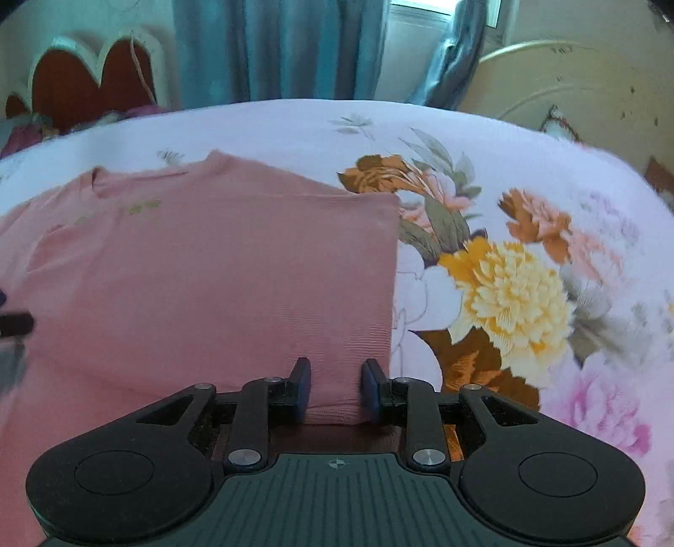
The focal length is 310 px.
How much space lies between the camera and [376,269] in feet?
0.692

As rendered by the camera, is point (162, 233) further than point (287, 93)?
No

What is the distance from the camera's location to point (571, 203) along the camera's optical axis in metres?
0.298

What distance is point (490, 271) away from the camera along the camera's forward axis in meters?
0.221

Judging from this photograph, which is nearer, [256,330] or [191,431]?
[191,431]

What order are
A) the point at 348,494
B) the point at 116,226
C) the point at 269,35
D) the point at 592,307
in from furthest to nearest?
the point at 269,35 > the point at 116,226 > the point at 592,307 > the point at 348,494

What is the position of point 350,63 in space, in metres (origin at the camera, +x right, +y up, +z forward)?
(0.047, 0.860, 0.949)

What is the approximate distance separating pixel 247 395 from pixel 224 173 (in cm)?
25.5

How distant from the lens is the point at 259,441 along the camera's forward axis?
0.064 m

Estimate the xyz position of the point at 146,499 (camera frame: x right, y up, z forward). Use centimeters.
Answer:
(-3.4, -3.7, 3.9)

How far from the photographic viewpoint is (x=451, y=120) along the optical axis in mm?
401

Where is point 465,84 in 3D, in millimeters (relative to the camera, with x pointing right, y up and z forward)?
(499, 811, 954)

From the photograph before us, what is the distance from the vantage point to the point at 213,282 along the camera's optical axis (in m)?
0.197

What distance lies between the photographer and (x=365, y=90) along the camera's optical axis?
1.015m

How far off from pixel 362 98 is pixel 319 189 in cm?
102.5

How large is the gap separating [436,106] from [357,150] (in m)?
0.987

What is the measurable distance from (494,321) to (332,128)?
292 mm

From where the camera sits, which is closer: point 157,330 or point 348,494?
point 348,494

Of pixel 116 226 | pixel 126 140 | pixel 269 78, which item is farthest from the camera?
pixel 269 78

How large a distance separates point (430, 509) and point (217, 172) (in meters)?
0.312

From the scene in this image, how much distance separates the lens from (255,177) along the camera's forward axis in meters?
0.273

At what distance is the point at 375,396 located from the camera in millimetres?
105

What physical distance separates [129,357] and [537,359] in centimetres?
25.7
